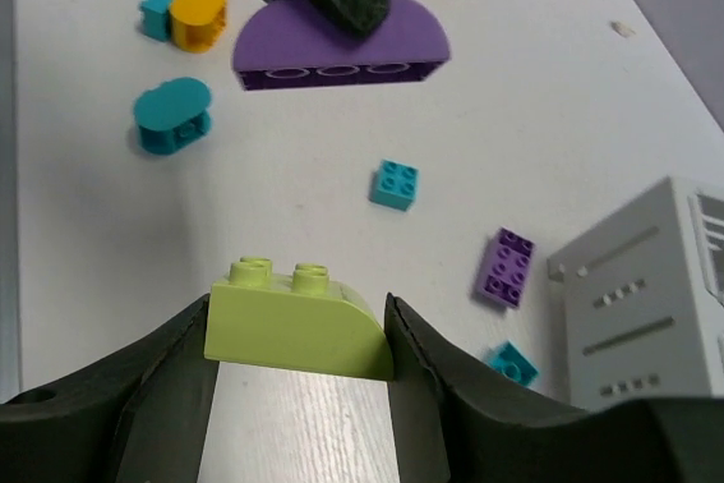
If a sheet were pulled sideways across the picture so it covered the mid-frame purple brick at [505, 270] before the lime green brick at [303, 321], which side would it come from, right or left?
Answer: right
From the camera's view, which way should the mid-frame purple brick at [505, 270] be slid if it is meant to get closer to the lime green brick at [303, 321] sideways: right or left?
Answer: left
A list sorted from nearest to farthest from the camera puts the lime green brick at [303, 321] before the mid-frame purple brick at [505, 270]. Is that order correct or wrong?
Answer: correct
